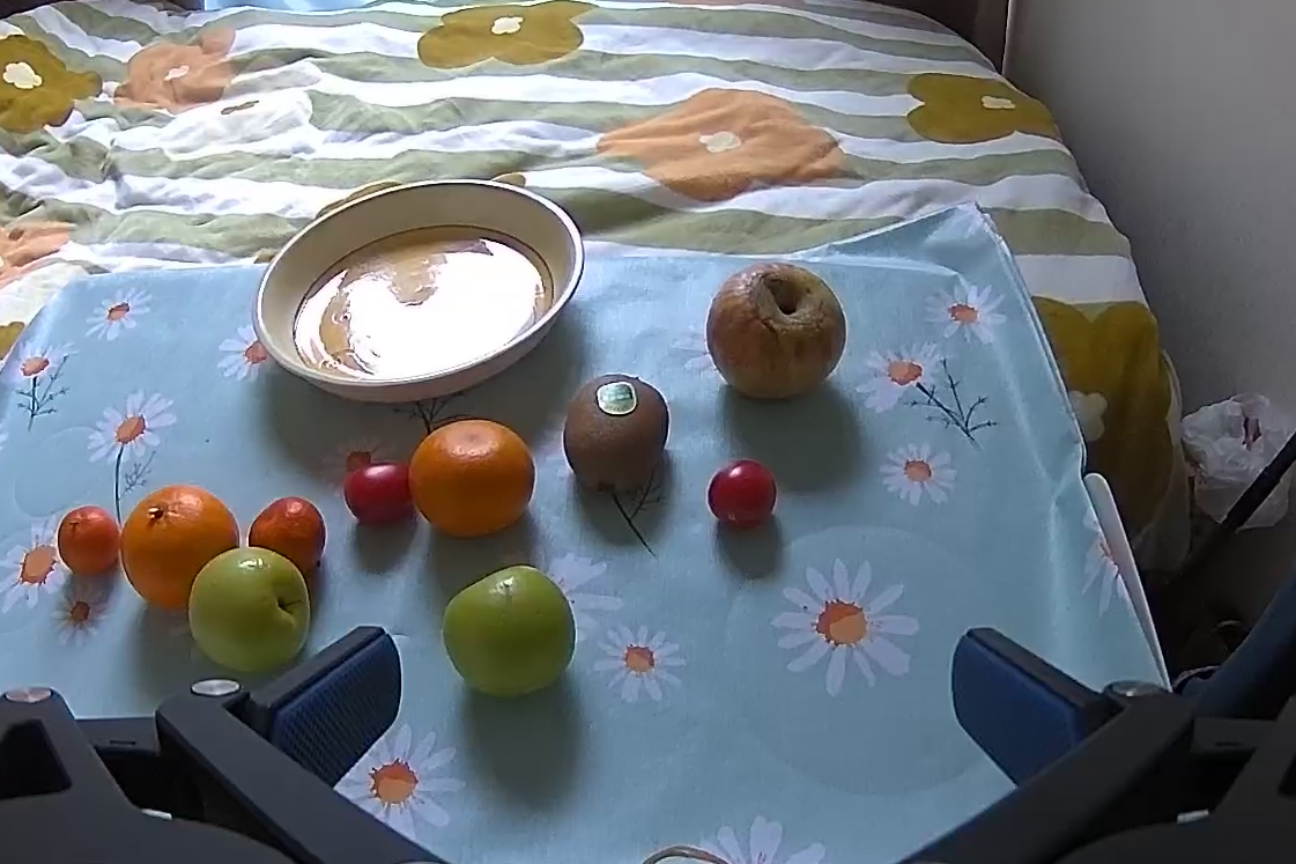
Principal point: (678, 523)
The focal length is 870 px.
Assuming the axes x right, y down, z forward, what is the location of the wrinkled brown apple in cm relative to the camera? (5.1, -5.1, 41.8)
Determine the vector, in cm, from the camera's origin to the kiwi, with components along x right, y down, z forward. (-2.5, -0.3, 40.2)
